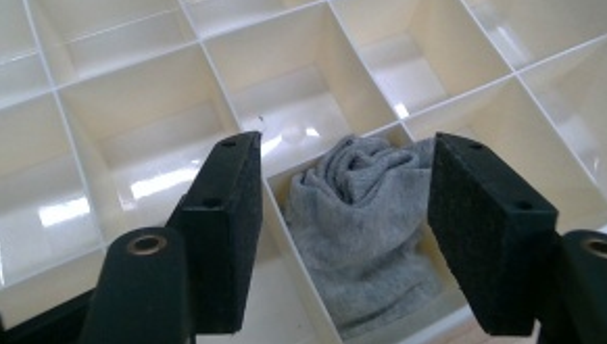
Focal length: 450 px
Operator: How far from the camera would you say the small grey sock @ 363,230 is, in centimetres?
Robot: 14.6 cm
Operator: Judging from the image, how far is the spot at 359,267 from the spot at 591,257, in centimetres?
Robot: 9.8 cm
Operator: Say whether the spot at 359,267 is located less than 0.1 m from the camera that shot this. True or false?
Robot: false
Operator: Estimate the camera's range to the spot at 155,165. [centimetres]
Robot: 20.6 cm
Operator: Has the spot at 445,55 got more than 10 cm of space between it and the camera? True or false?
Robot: true
